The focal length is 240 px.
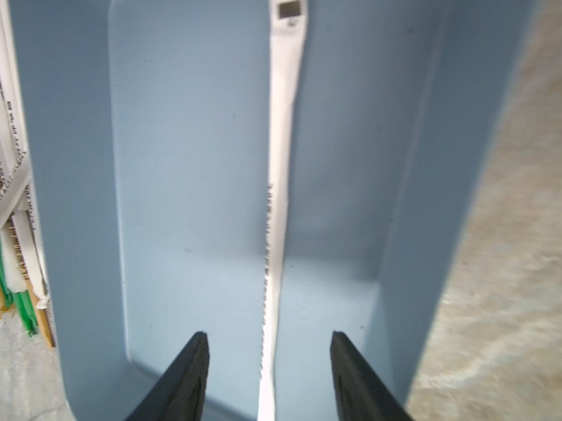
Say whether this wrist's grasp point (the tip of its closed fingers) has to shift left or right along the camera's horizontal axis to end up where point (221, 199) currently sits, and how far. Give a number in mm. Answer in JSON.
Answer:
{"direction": "left", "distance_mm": 32}

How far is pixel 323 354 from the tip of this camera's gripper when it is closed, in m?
0.049

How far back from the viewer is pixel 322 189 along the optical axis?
112 mm

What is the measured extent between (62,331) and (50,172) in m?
0.089

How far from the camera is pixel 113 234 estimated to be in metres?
0.156

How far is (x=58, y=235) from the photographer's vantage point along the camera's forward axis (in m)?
0.129

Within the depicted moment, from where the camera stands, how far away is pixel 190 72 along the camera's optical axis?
120mm

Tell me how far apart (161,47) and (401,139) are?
0.411 ft

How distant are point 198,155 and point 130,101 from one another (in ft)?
0.170

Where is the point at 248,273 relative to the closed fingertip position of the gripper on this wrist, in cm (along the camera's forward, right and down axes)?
(3.8, -1.8, -1.8)

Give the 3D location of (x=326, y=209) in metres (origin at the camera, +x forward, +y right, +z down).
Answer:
(0.114, 0.022, -0.001)

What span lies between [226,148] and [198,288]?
0.083 meters

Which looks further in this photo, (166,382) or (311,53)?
(311,53)

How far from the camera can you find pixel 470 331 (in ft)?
0.358

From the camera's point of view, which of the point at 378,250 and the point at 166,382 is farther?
the point at 378,250

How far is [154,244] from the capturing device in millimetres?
152

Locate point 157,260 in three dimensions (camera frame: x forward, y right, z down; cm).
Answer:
(15.4, -8.1, 3.0)

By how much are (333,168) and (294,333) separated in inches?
3.47

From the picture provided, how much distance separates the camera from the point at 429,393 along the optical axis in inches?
4.73

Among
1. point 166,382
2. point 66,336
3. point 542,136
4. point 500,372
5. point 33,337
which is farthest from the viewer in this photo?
point 33,337

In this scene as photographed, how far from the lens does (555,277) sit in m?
0.095

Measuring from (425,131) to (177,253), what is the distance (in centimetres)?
14.4

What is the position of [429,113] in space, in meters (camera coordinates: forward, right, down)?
(0.095, 0.059, -0.036)

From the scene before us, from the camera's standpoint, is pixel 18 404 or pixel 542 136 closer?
pixel 542 136

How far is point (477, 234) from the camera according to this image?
101mm

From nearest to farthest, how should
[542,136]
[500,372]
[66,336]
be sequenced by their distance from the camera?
[542,136], [500,372], [66,336]

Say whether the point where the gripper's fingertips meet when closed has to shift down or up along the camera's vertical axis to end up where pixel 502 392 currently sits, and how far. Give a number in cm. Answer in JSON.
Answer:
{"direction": "down", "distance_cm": 2.8}
